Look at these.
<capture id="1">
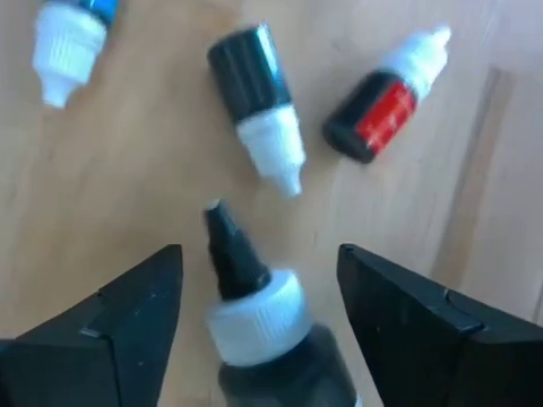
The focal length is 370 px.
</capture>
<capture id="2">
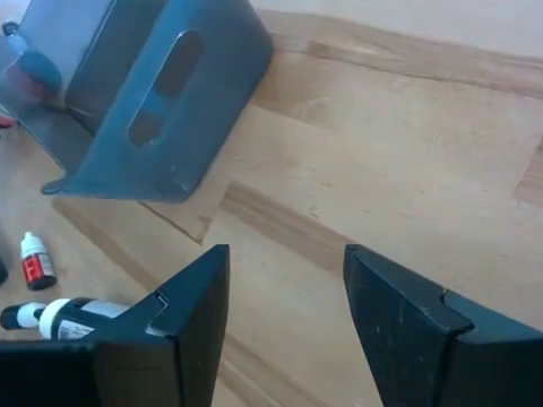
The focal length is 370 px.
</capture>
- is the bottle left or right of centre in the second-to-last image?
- Right.
